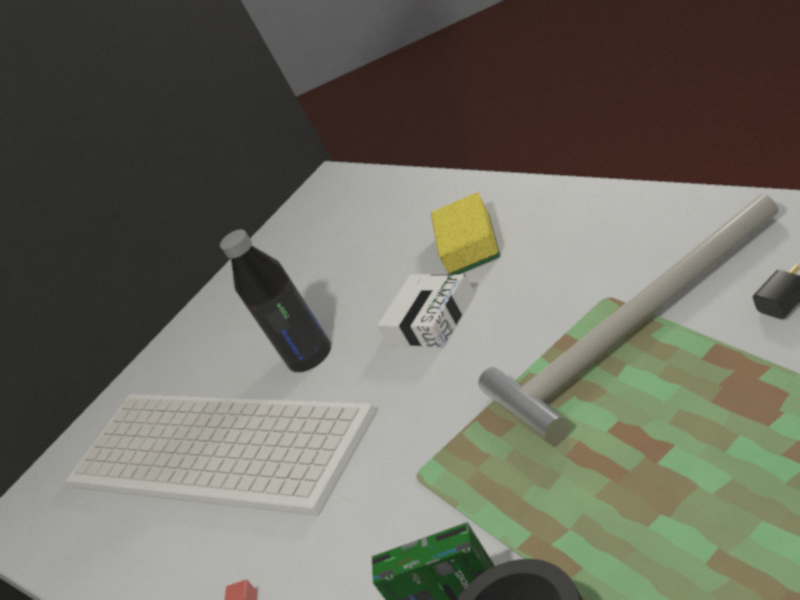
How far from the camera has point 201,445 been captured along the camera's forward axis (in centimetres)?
119.8

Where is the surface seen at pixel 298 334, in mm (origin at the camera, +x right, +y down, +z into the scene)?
(-109, 37, 1219)

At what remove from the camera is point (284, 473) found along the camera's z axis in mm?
1105

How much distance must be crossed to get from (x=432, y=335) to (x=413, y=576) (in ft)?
1.116

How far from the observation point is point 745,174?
221.2cm

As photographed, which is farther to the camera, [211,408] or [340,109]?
[340,109]

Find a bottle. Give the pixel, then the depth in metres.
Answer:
(276,304), 1.193 metres

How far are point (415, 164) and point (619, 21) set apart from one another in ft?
2.137

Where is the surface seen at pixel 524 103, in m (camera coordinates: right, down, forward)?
(0.306, -0.483, 2.800)

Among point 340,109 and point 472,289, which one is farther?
point 340,109

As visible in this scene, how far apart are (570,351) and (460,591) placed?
26.0 cm

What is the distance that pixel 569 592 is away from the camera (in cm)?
81.8

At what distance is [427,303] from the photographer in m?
1.190

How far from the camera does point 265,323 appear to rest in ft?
3.966

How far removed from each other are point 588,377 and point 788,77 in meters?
1.591

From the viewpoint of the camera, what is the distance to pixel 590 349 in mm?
1039

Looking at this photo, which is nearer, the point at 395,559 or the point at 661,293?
the point at 395,559

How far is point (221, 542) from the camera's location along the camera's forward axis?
3.597 feet

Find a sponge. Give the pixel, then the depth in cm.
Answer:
(464, 235), 124.8 cm
